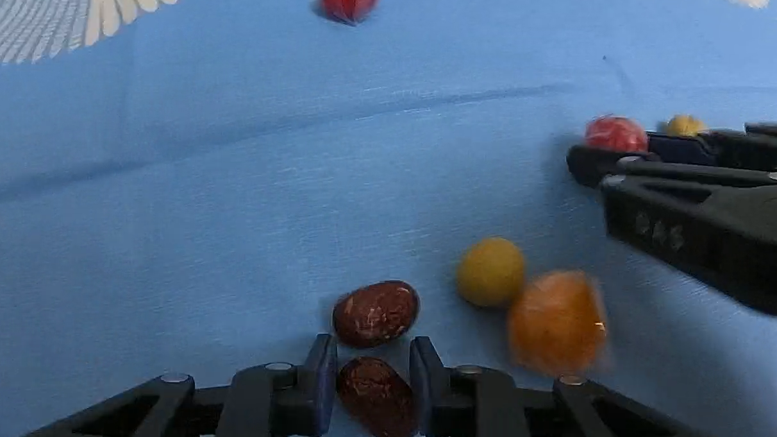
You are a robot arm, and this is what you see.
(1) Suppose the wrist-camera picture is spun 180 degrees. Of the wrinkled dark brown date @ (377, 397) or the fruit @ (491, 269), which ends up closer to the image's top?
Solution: the wrinkled dark brown date
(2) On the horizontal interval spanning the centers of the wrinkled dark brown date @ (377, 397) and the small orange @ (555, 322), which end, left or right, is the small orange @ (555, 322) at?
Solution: right
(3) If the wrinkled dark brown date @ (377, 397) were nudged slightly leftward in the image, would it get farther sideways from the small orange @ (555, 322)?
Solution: yes
